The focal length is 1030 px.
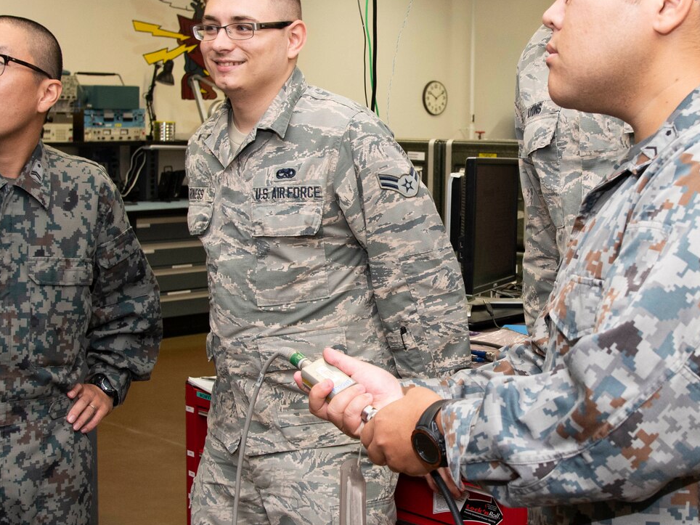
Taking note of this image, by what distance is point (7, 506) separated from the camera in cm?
191

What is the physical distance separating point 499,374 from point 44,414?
1097 mm

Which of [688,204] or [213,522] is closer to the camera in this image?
[688,204]

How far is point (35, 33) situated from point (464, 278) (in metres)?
1.58

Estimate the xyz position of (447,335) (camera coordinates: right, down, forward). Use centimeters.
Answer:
(18, 14, 196)

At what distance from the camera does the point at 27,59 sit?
2.05m

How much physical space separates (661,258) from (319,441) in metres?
1.04

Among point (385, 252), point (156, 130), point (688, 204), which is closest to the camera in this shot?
point (688, 204)

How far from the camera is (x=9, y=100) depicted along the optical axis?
201 centimetres

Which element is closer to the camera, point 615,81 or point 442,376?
point 615,81

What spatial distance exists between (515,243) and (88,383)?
72.6 inches

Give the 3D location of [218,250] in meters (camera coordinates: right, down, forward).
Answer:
(-0.26, -0.02, 2.02)

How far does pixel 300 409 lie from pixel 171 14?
653 centimetres

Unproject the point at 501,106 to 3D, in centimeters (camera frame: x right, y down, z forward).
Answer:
(158, -164, 1097)

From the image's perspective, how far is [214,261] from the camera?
79.8 inches

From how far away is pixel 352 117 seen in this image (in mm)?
2010

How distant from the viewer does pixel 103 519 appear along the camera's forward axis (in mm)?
3673

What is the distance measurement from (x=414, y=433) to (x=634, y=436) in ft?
0.81

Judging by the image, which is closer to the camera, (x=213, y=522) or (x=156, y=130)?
(x=213, y=522)

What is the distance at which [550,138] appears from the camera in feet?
7.01

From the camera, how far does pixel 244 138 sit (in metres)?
2.03

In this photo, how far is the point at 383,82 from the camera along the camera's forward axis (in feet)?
30.2

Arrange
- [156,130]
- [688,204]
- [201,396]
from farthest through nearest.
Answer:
1. [156,130]
2. [201,396]
3. [688,204]
